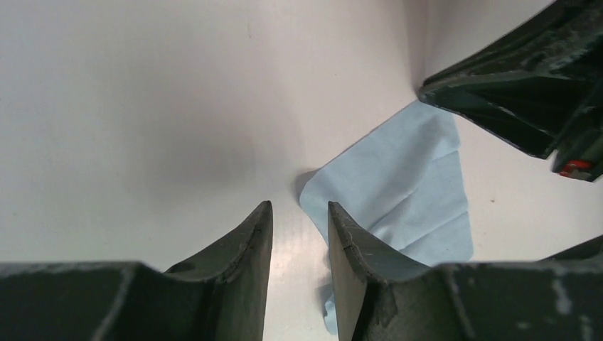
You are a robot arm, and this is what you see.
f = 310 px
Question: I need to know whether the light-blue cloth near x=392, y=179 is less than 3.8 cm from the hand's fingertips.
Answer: No.

